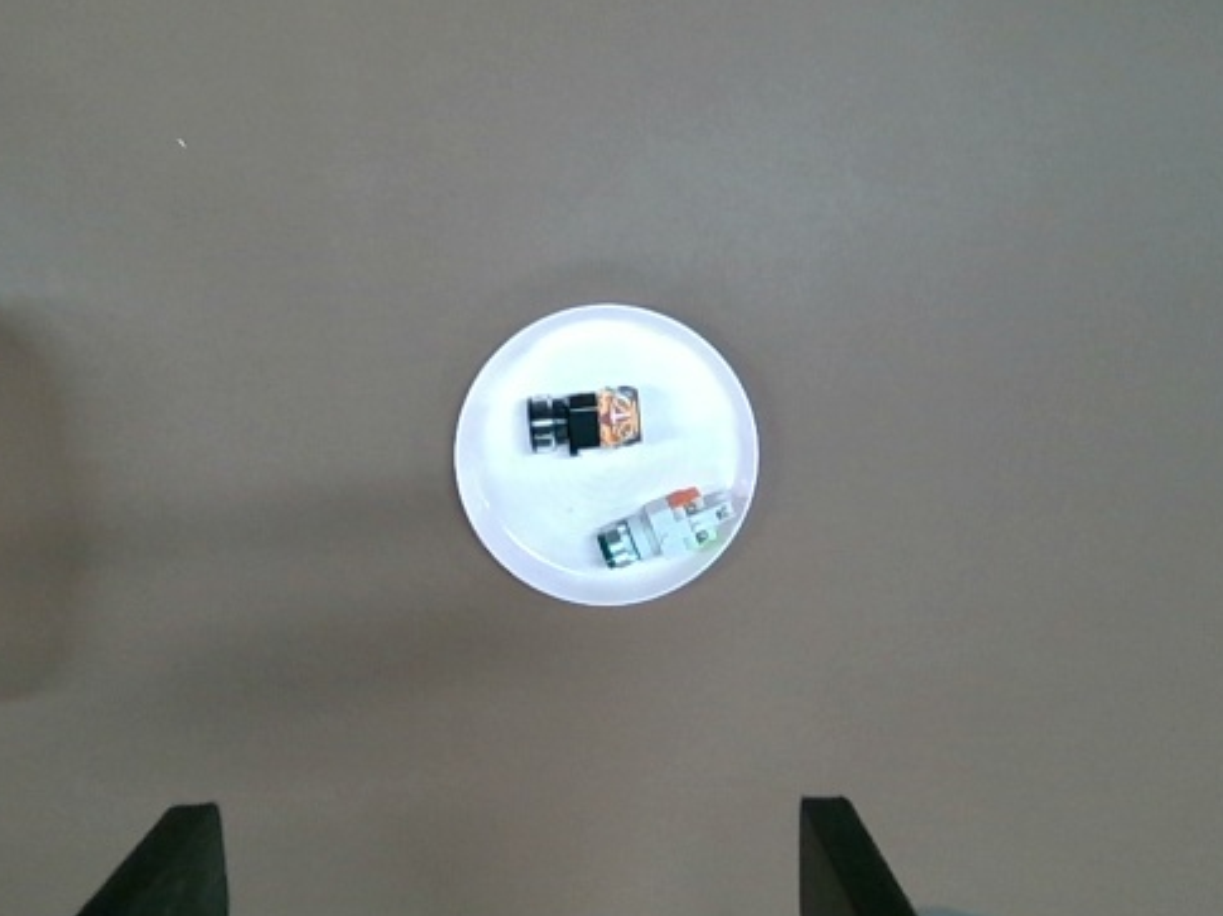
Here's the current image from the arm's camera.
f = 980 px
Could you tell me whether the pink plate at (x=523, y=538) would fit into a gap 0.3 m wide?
yep
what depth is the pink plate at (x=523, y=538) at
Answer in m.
Roughly 0.614 m.
